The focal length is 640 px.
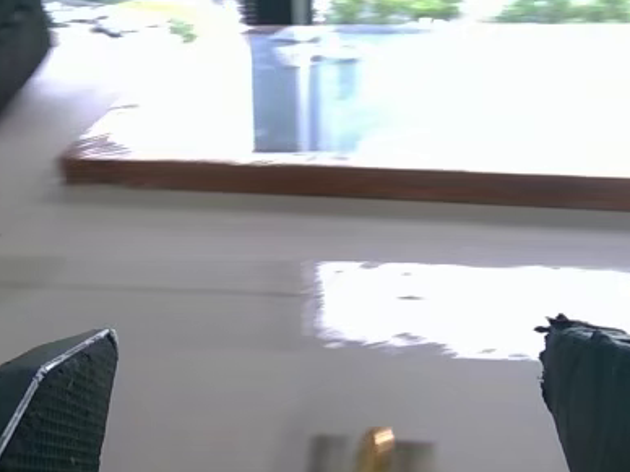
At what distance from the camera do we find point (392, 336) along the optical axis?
0.22 metres

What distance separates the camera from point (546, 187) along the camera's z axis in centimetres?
28.7

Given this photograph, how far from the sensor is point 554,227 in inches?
11.48

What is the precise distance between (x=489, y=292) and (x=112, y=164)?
192 millimetres

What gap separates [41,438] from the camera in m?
0.07

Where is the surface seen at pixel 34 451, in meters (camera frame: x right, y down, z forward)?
(-0.031, 0.024, 0.066)

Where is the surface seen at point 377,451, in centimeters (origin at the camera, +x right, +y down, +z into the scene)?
(1.6, 5.6, 16.4)

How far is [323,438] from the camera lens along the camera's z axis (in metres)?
0.18

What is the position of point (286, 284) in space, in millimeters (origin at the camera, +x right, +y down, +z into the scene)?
(-12, 20, 252)

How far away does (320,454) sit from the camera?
0.17 meters

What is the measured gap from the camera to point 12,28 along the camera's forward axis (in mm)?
395

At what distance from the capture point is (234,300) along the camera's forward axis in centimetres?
24.1

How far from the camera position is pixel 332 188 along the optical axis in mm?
306
